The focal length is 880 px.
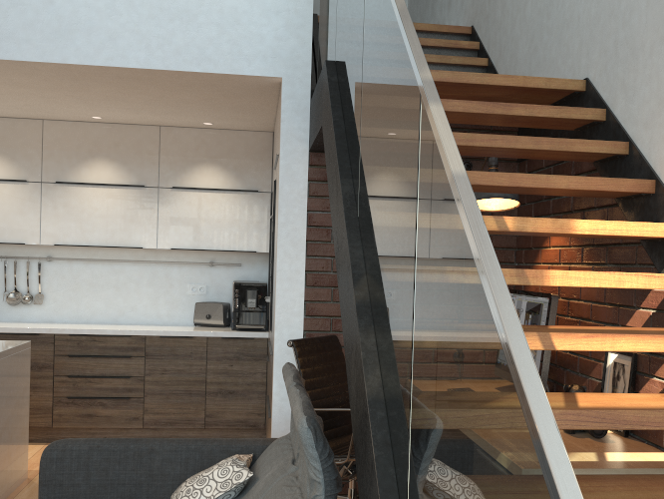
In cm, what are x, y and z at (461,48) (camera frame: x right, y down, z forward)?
(88, -136, 602)

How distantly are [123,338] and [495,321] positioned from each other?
5.76m

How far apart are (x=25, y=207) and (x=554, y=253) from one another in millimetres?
4227

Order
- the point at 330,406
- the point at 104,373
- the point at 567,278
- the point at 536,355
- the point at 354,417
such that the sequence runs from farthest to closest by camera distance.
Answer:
the point at 104,373, the point at 330,406, the point at 536,355, the point at 567,278, the point at 354,417

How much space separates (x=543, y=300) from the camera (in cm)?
404

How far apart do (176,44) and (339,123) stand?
1.83 metres

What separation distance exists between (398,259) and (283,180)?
297 centimetres

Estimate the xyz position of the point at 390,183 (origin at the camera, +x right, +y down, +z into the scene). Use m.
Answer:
(0.14, -0.16, 2.17)

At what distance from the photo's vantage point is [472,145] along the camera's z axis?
135 inches

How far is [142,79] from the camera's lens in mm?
5156

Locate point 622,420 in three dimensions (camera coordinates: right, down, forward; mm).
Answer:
(733, 431, 2178)

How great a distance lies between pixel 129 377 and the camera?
6603mm

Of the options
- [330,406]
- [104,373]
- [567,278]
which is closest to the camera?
[567,278]

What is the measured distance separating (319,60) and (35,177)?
2.92m

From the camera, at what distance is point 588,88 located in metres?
3.96

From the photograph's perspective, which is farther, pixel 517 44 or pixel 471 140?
pixel 517 44

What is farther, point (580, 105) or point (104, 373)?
point (104, 373)

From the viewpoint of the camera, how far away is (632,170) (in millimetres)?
3451

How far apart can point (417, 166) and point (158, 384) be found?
5.18 m

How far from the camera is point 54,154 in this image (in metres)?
6.85

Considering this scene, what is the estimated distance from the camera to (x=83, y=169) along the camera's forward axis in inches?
270

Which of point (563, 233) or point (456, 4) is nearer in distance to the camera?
point (563, 233)

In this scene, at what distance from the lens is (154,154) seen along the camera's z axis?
6.92 metres
